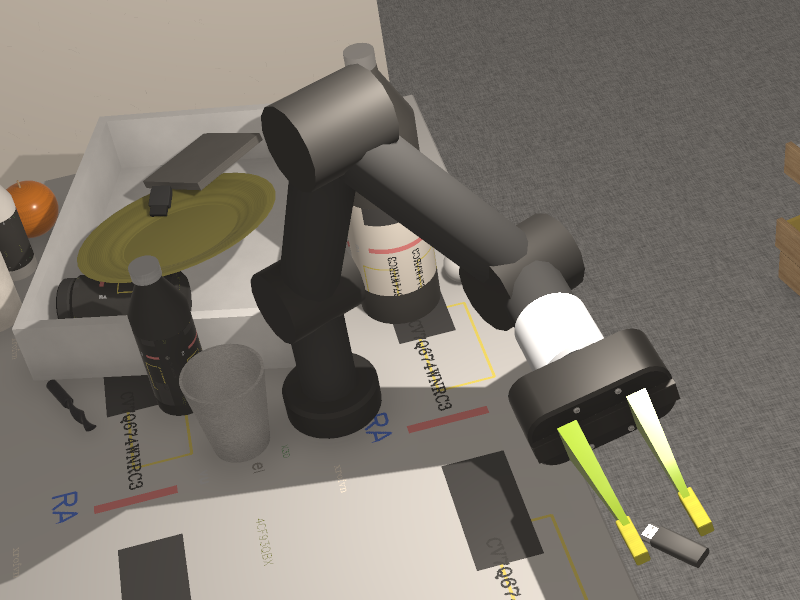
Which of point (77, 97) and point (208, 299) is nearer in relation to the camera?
point (208, 299)

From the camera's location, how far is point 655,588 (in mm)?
2152

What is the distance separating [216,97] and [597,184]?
1.133 metres

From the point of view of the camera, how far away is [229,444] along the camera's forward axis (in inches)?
52.12

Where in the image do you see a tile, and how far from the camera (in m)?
(203, 160), 1.626 m

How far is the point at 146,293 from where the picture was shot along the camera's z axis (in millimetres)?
1319

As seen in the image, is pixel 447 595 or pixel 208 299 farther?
pixel 208 299

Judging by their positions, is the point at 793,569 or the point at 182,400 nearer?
the point at 182,400

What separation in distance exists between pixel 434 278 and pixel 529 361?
1.244ft

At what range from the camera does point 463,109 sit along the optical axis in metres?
3.258

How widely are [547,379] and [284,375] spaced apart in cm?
45.0

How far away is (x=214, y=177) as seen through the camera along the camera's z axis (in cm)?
158.8

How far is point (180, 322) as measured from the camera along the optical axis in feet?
4.395

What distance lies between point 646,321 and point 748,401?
10.94 inches

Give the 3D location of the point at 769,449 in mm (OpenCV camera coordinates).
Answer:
(631, 255, 2336)

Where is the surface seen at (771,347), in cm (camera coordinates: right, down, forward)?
(68.4, 8.7, 252.1)

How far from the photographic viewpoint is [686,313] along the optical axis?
2.620 meters

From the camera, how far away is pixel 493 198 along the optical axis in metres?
2.977
